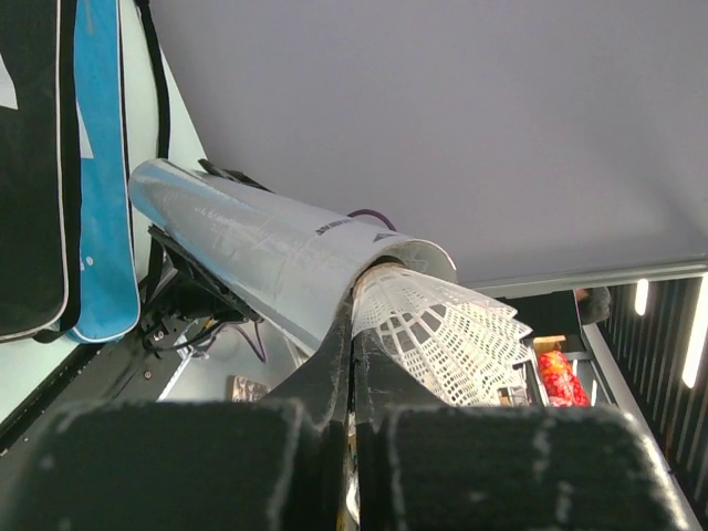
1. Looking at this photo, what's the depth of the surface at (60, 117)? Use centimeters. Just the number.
46.8
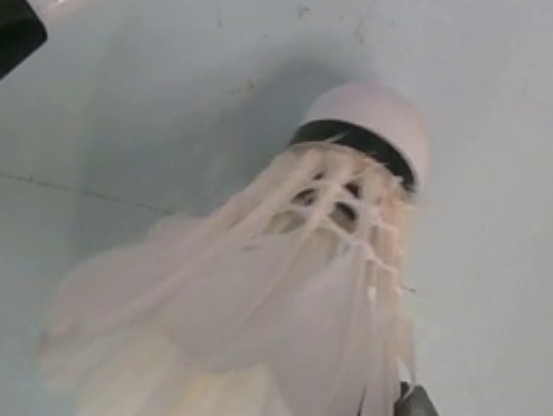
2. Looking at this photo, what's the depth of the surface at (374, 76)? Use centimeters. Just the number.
18.3
